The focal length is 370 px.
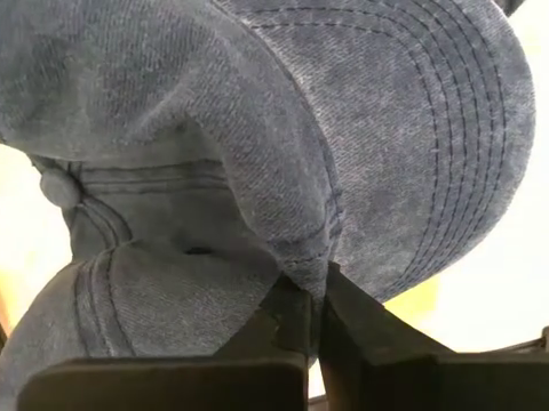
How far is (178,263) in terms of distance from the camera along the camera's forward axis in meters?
0.109

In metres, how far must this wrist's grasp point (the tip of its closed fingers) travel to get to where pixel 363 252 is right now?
0.023

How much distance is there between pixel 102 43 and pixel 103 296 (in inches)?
2.66

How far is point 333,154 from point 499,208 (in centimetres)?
7.3

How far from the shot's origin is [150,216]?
0.115 meters

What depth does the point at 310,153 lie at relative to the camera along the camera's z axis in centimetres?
9.2

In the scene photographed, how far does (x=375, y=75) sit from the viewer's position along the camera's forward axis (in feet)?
0.332

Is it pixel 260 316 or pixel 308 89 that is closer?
pixel 260 316

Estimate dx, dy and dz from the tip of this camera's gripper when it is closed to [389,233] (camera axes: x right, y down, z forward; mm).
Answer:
(29, -11, 12)

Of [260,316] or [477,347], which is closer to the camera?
[260,316]

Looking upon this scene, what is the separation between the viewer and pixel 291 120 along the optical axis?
0.087 m

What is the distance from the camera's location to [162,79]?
84mm

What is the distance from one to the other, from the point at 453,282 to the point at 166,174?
43.6cm

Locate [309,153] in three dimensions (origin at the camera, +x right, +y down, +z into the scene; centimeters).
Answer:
(0.9, -1.3, 9.2)

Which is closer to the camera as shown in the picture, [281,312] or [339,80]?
[281,312]

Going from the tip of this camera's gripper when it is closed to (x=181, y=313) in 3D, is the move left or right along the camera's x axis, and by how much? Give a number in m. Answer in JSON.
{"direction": "left", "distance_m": 0.034}

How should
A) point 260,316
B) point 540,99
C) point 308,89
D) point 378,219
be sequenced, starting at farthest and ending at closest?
1. point 540,99
2. point 378,219
3. point 308,89
4. point 260,316

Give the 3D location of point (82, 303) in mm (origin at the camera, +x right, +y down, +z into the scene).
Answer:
(-56, 28, 106)

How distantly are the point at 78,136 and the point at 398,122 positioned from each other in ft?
0.291

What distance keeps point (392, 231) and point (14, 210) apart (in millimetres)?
334

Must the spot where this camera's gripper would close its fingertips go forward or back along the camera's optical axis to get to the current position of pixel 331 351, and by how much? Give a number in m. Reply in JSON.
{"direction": "back", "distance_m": 0.031}

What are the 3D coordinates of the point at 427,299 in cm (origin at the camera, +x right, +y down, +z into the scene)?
(18.6, 11.5, 45.1)

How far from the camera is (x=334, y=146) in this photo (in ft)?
0.330

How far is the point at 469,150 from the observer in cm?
11.8

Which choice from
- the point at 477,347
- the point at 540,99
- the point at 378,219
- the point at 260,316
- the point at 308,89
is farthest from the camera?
the point at 477,347

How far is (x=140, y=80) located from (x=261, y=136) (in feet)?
0.105

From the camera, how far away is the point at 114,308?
0.339 ft
